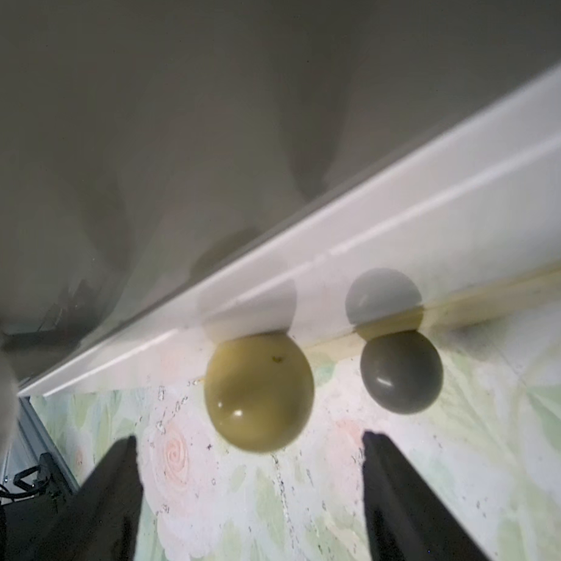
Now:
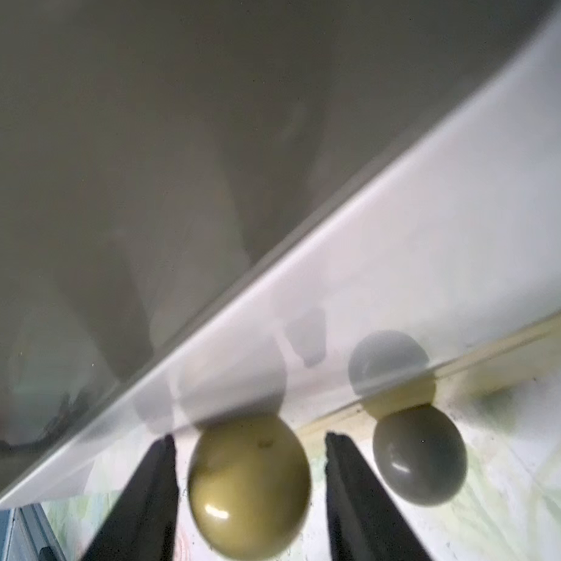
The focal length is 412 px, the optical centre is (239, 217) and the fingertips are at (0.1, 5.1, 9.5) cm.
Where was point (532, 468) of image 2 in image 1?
[519, 369]
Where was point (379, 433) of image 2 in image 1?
[367, 352]
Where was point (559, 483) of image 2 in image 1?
[543, 381]
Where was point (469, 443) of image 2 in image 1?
[447, 362]
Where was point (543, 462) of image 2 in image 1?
[530, 364]
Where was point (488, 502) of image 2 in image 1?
[475, 399]
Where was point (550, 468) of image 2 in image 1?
[536, 369]
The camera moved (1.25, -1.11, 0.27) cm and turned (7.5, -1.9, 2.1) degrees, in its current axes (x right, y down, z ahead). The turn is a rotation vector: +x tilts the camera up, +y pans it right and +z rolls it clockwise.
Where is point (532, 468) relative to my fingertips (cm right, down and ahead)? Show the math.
In image 1: (519, 369)
Lens distortion: small, but non-square pixels can throw off triangulation
Estimated depth ≈ 14.0 cm
Right of the camera ≈ 10.0 cm
Down from the camera ≈ 7.9 cm
Offset = (right, down, depth) − fingertips = (10.0, 7.9, 14.0) − (0.1, 5.1, 9.5) = (9.9, 2.8, 4.5) cm
Is that point where the fingertips would close? no
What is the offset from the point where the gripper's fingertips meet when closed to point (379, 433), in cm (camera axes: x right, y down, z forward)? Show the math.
In image 1: (367, 352)
Lens distortion: small, but non-square pixels can throw off triangulation
Estimated depth ≈ 12.9 cm
Right of the camera ≈ 4.4 cm
Down from the camera ≈ 6.3 cm
Offset = (right, down, depth) − fingertips = (4.4, 6.3, 12.9) − (0.1, 5.1, 9.5) = (4.3, 1.2, 3.4) cm
Is that point where the fingertips would close? no
